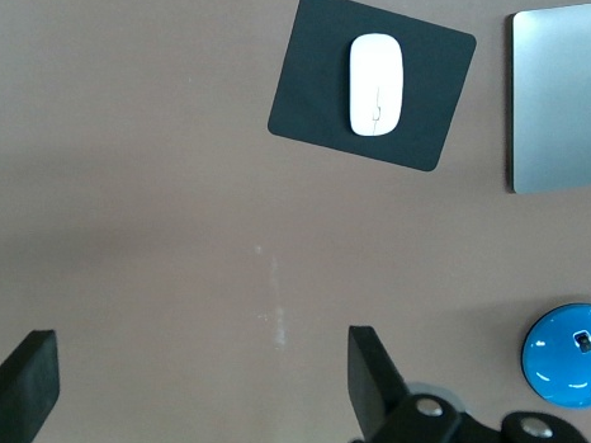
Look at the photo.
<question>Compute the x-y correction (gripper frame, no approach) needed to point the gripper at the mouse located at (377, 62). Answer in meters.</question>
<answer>Right by 0.165 m / up by 0.126 m.</answer>
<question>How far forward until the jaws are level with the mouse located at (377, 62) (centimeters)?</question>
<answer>38.9 cm.</answer>
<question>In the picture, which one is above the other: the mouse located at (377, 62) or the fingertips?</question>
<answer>The mouse located at (377, 62).</answer>
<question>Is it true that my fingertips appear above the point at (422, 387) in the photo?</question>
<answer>Yes.</answer>
